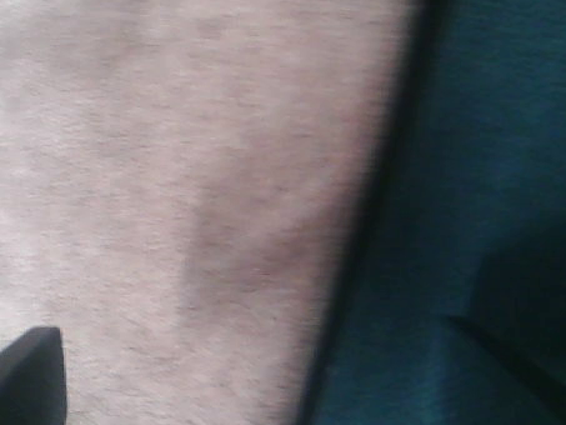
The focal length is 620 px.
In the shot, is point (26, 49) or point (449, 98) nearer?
point (449, 98)

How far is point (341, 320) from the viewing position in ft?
0.469

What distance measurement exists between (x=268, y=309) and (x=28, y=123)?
0.079 metres

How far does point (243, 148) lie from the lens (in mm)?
135

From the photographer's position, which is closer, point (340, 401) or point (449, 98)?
point (449, 98)

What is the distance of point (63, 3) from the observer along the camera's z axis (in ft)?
0.477

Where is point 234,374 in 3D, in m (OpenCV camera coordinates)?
(-0.011, 0.038, 0.146)

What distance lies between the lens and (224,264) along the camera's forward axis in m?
0.142

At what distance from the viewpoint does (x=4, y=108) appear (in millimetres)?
160

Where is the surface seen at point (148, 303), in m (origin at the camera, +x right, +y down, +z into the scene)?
(-0.033, 0.022, 0.153)

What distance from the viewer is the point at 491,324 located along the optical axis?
0.131 metres

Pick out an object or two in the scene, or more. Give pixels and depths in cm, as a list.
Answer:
- towel (128, 178): 14.9 cm

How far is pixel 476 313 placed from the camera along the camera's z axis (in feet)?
0.433

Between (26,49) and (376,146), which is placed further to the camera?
(26,49)

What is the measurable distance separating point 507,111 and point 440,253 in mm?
31

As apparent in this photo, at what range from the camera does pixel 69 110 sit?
152 mm

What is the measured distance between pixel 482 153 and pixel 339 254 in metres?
0.035

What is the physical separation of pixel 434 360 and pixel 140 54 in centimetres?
9.4
